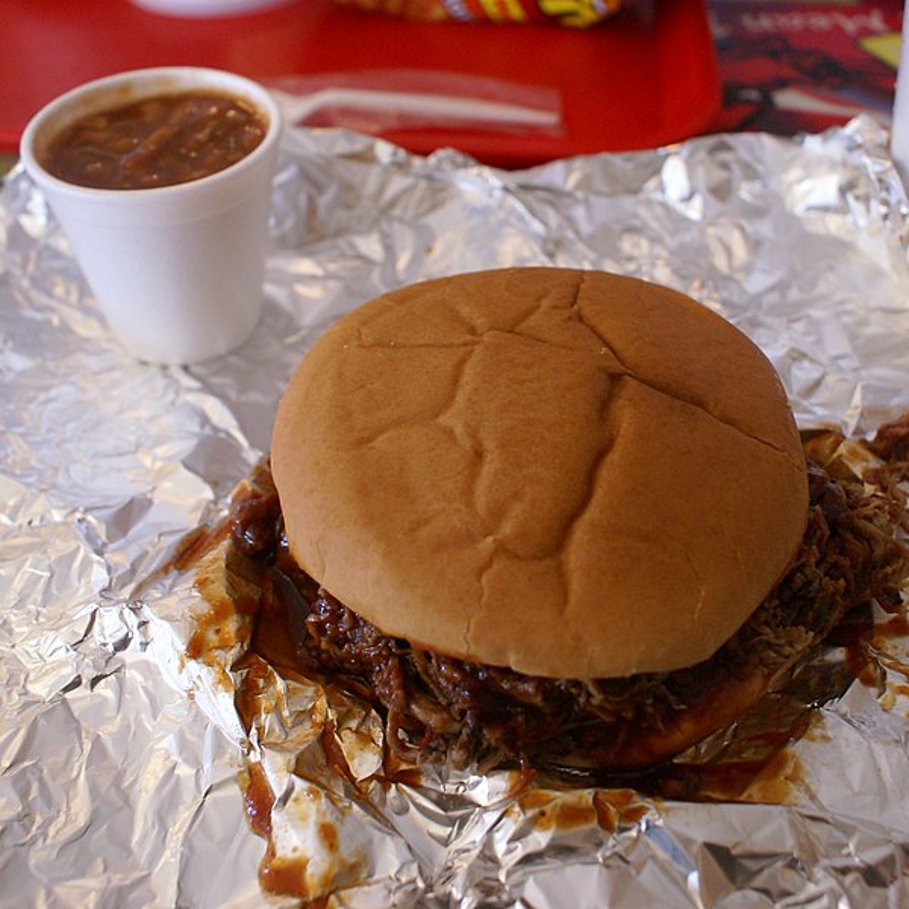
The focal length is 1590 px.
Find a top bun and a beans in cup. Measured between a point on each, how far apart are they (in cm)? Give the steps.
Top bun: at (544, 473), depth ≈ 32.4 cm
Beans in cup: at (156, 141), depth ≈ 41.7 cm
Gap across the image ≈ 12.9 cm
Depth gap = 41.7 − 32.4 = 9.3 cm
Total distance = √(gap across the image² + depth gap²) = √(12.9² + 9.3²) = 15.9 cm
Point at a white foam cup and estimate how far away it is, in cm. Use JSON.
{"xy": [165, 231], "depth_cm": 41.1}
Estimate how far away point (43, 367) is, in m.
0.442
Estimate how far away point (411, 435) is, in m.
0.332
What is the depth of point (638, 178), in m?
0.481
